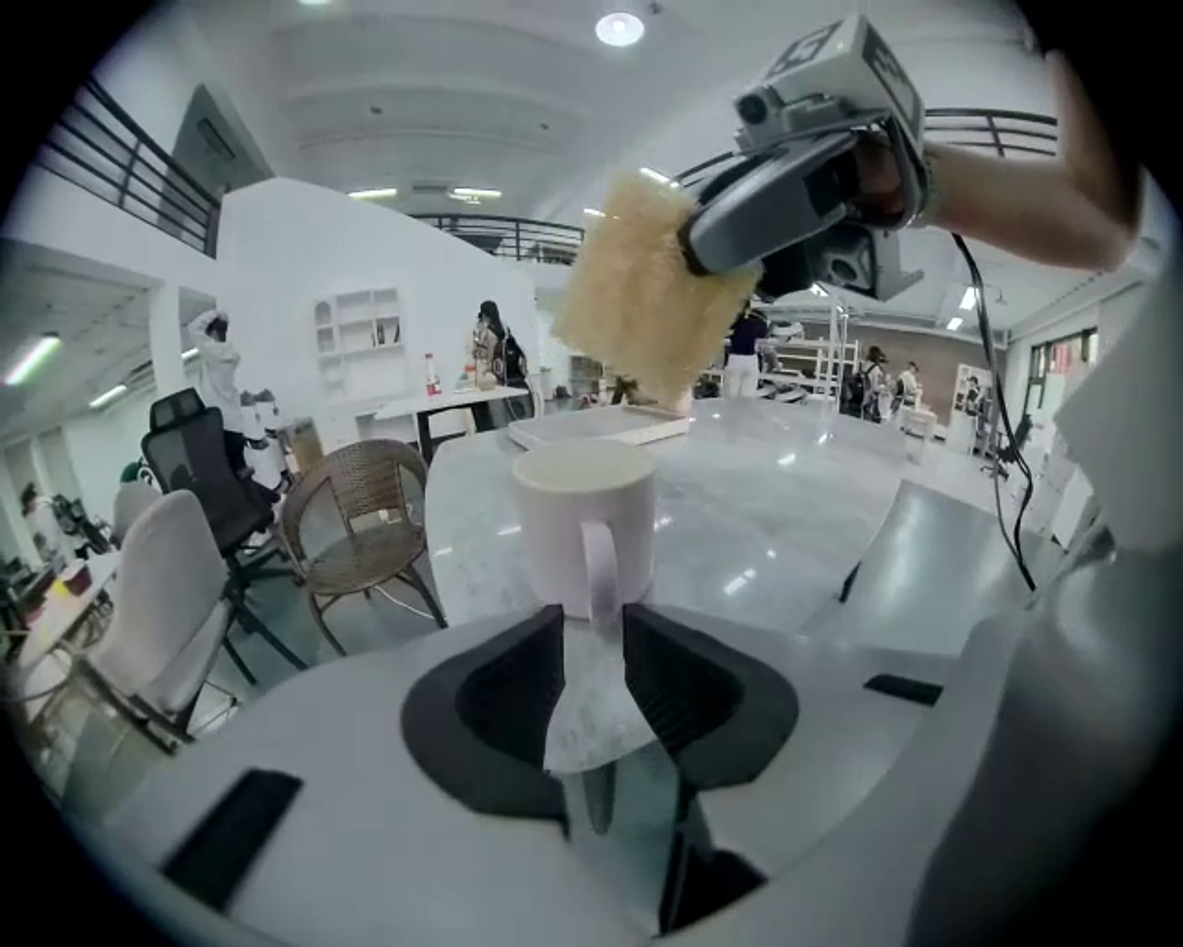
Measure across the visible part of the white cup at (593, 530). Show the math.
Actual size ≈ 7.2 cm
Edge pixels: (522, 530), (653, 530)
Apparent size = 653 - 522 = 131 px
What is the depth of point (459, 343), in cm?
283.5
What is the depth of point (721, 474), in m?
0.355
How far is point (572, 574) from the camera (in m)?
0.143
